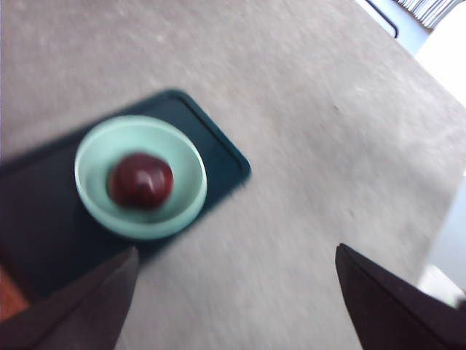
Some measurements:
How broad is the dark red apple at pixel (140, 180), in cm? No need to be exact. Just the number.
6
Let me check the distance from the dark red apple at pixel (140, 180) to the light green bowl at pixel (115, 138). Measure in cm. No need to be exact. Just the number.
6
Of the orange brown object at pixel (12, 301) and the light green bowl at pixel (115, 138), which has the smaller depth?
orange brown object
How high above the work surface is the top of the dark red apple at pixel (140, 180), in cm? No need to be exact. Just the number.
6
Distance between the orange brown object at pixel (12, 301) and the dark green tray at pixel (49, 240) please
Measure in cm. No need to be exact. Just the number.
9
